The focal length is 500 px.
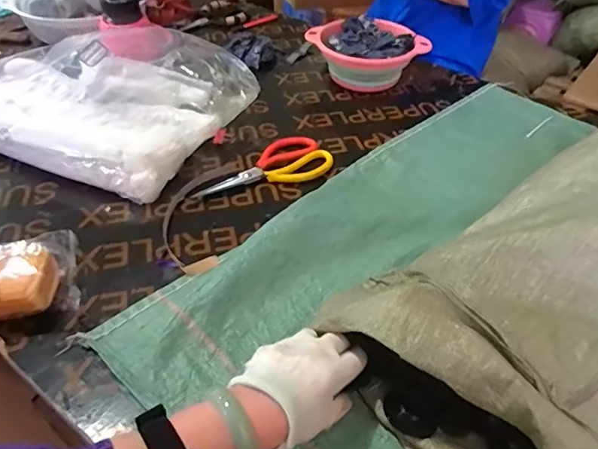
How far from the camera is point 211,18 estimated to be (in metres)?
1.14

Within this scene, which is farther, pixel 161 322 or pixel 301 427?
pixel 161 322

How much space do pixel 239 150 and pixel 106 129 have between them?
0.19m

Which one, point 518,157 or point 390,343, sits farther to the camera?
point 518,157

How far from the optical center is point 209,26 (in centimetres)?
112.3

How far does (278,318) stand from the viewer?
0.55m

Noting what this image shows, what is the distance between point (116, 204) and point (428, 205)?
1.386 feet

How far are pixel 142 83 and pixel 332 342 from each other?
1.796 ft

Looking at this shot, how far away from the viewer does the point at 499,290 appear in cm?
48.6

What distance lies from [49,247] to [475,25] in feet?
3.35

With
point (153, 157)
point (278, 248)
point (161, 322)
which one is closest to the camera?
point (161, 322)

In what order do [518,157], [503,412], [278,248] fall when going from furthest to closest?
[518,157] > [278,248] > [503,412]

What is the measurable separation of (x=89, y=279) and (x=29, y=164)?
253 millimetres

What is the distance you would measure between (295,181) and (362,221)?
13.8 cm

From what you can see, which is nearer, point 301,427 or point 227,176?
point 301,427

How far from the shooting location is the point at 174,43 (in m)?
0.86

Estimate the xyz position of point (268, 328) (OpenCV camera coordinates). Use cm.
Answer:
(-3.2, 11.1, 53.6)

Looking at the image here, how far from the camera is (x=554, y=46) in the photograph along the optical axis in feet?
7.46

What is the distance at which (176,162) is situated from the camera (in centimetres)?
70.0

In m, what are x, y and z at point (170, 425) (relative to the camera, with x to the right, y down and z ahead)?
(-0.093, 0.146, 0.370)

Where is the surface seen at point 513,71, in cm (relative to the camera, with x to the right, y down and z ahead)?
(94.1, -67.2, 213.1)

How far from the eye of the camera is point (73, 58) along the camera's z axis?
2.623 feet

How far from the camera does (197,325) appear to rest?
52.2 cm
